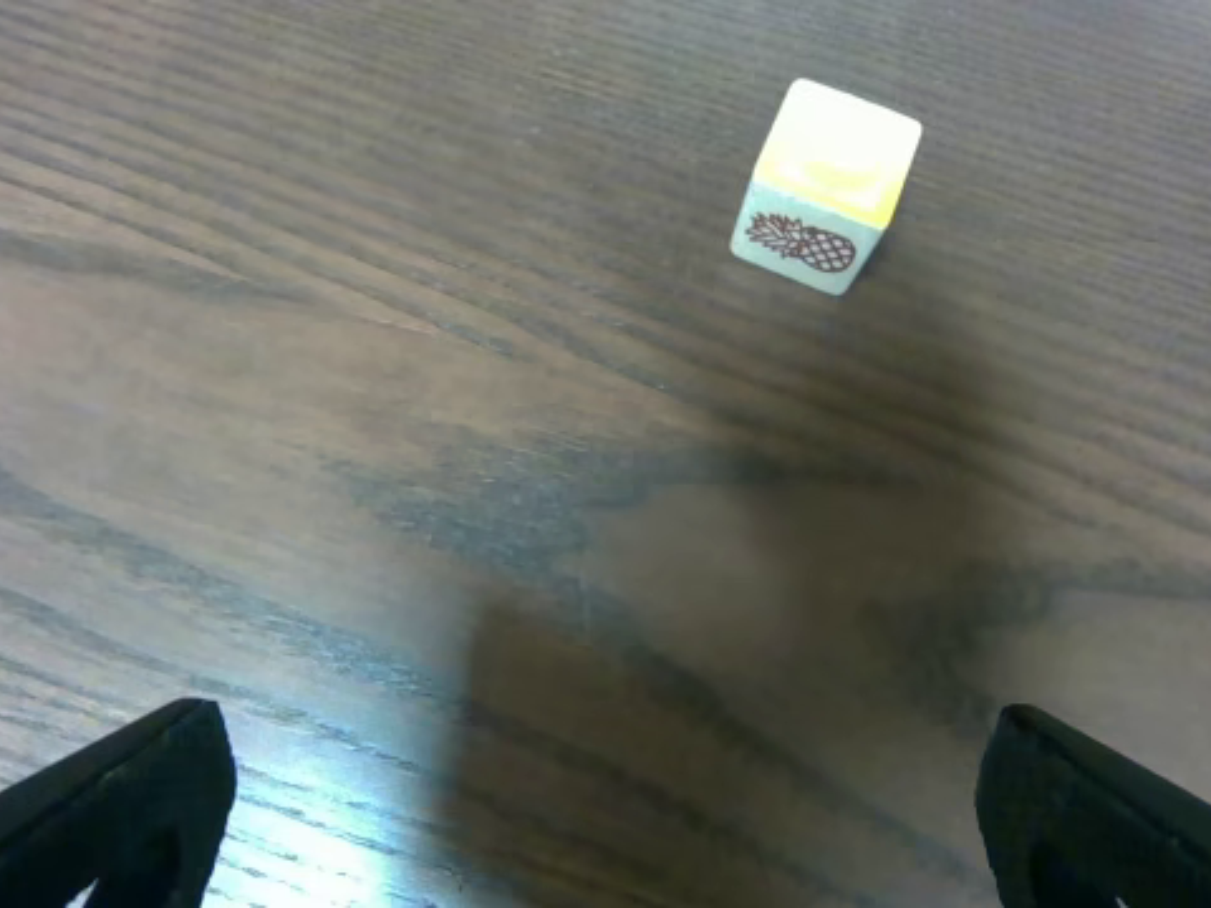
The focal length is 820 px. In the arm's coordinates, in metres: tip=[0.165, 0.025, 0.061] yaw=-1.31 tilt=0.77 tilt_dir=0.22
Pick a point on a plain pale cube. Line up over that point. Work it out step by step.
Plain pale cube: pixel (841, 142)
Where the gripper would land: (581, 735)
Gap right in the image ≈ 0.052 m
Gap up in the image ≈ 0.119 m
Image right, in the arm's axes = (cos(yaw), sin(yaw)) = (cos(-1.31), sin(-1.31)) = (0.258, -0.966)
Image up, in the arm's axes = (-sin(yaw), cos(yaw)) = (0.966, 0.258)
Move = gap right · image right + gap up · image up = 0.052 · (0.258, -0.966) + 0.119 · (0.966, 0.258) = (0.128, -0.020) m
Goal = tip + move = (0.165, 0.025) + (0.128, -0.020) = (0.293, 0.005) m
Length of the move = √(0.128² + (-0.020)²) = 0.130 m
Lined up already (within 0.02 m)? 0.130 ≥ 0.02, so no
